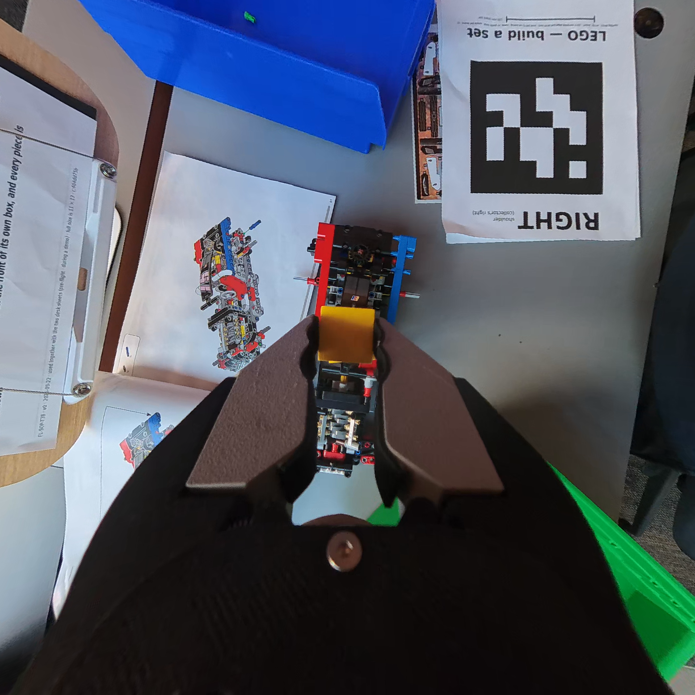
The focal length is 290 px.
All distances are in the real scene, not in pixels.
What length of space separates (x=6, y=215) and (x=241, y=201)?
186 mm

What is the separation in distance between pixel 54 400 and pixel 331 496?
0.885 ft

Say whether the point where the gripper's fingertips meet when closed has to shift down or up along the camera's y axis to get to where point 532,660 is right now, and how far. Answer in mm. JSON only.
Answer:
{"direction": "down", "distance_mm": 57}

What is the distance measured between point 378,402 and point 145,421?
0.938 feet

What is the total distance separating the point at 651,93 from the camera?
1.091 feet

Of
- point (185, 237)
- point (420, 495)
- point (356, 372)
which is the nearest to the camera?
point (420, 495)

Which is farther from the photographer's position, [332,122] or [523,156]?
[523,156]

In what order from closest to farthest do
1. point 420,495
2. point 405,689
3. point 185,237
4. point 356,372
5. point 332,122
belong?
point 405,689
point 420,495
point 356,372
point 332,122
point 185,237

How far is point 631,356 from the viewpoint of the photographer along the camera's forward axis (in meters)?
0.329

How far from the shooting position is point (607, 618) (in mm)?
46

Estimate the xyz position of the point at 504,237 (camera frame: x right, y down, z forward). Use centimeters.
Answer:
(17.7, -12.4, 32.8)

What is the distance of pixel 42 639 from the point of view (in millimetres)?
319

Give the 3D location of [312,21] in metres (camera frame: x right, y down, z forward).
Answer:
(-0.039, -0.368, 0.329)

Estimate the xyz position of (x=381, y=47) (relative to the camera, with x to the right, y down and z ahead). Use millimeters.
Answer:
(38, -338, 329)

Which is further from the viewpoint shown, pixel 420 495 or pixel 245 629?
pixel 420 495

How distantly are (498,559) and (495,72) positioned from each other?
47.0cm

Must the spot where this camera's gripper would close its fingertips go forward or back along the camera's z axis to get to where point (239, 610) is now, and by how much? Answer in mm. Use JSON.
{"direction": "back", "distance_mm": 109}

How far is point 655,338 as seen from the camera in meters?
0.317

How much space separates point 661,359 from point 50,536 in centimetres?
68.3

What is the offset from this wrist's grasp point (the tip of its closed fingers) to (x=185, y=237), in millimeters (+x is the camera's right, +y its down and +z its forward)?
(-180, -108, 172)

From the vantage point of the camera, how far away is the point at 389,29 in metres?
0.330

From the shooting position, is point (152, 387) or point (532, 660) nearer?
point (532, 660)

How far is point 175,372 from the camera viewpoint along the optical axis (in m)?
0.320

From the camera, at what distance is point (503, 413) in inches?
12.91

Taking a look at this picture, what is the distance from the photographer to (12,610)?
1.045ft

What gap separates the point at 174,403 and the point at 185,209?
0.698ft

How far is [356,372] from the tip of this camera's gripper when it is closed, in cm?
11.7
